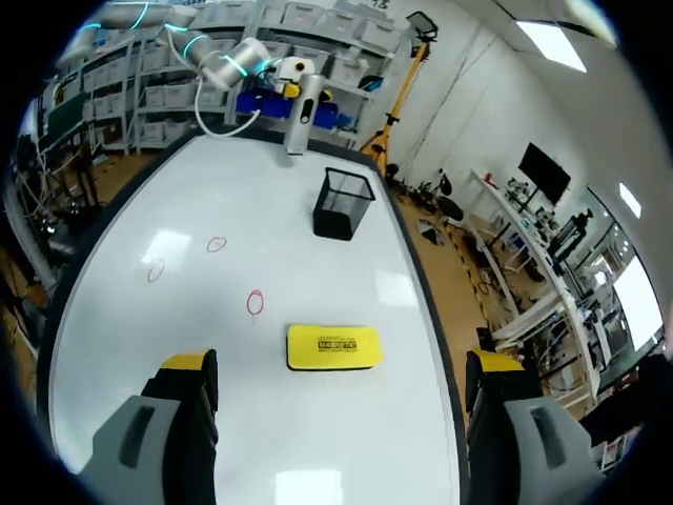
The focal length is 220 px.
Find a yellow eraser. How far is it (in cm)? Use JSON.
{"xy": [317, 347], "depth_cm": 22.4}
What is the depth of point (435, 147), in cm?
225.5
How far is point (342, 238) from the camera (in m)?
0.389
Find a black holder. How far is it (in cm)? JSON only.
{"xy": [347, 194], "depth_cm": 31.6}
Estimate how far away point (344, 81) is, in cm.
135.3
